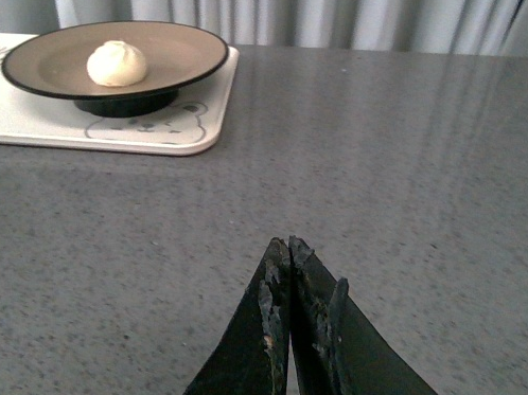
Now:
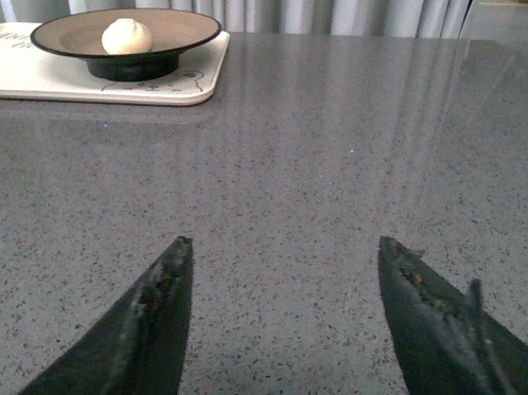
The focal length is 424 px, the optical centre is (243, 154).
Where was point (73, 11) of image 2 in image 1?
[61, 20]
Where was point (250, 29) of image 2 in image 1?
[262, 41]
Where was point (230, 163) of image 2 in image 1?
[238, 251]
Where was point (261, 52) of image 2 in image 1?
[275, 72]
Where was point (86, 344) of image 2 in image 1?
on the gripper
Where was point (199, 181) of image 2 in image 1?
[198, 284]
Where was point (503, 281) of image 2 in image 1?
out of view
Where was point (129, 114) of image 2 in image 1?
[116, 168]
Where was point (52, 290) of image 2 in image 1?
out of view
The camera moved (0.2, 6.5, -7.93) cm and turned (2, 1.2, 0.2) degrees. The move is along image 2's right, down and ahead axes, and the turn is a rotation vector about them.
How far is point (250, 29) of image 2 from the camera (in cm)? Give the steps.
Same point in image 1: (262, 41)
Lens distortion: small
Corrected for the turn = (262, 41) rotated by (-2, -1.2, -0.2) degrees = (253, 57)
Disparity in y = 57 - 29 = 28 px
Pixels from centre = 57 - 154 = -97 px
Depth = (focal length * move down - pixels from centre * move ahead) / disparity = (424 * 6.5 - (-97) * (-7.93)) / 28 = (2756 - 769.21) / 28 = 1986.79 / 28 = 71.0 cm
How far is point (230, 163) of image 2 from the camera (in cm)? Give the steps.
Same point in image 1: (238, 251)
Lens distortion: small
Corrected for the turn = (238, 251) rotated by (-2, -1.2, -0.2) degrees = (229, 267)
Disparity in y = 267 - 163 = 104 px
Pixels from centre = 267 - 154 = 113 px
Depth = (focal length * move down - pixels from centre * move ahead) / disparity = (424 * 6.5 - 113 * (-7.93)) / 104 = (2756 - (-896.09)) / 104 = 3652.09 / 104 = 35.1 cm
